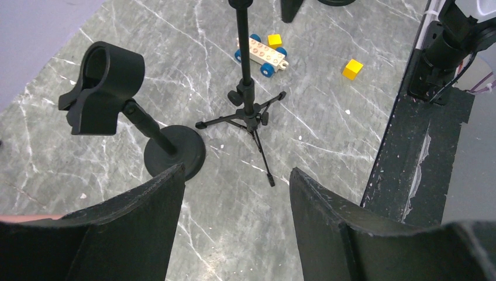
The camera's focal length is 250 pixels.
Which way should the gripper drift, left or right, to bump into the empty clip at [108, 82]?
Left.

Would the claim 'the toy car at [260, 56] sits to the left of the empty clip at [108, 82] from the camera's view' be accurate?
No.

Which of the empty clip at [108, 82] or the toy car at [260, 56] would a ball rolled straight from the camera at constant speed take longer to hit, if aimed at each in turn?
The toy car.

